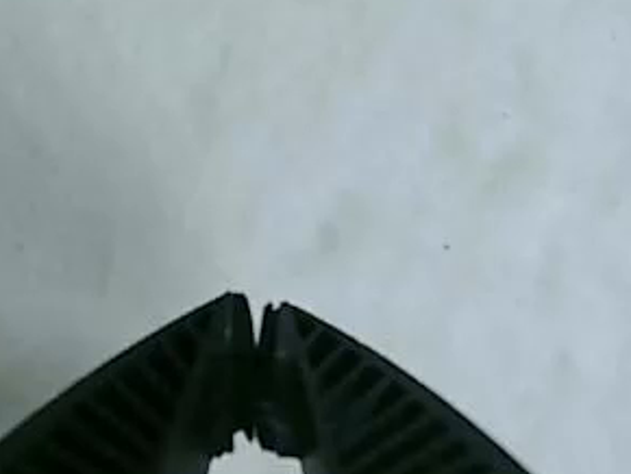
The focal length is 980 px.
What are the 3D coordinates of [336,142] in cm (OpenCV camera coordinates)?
(0.3, -1.6, 16.4)

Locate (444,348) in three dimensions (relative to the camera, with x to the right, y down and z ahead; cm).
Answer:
(2.2, 1.9, 16.8)

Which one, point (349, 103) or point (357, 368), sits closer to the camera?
point (357, 368)

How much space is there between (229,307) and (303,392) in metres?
0.021

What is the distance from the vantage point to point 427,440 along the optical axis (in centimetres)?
10.4

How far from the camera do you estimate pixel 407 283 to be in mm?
166

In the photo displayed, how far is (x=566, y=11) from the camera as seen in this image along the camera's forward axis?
183 mm

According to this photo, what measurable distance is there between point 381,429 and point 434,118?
0.078m

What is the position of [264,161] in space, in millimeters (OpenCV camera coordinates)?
(-8, -12, 159)

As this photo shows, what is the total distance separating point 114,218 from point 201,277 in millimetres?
16

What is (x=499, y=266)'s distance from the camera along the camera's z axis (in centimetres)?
17.3

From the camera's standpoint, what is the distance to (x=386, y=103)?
168mm

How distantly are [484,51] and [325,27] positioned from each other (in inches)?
1.22

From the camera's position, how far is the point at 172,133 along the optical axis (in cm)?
15.4

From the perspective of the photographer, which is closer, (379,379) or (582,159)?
(379,379)

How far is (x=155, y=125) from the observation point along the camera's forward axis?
153 mm

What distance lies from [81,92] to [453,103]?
65 mm

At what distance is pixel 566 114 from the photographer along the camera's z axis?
181 millimetres

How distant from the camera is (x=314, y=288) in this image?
6.30 inches

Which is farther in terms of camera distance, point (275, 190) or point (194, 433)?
point (275, 190)

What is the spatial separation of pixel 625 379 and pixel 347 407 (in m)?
0.088
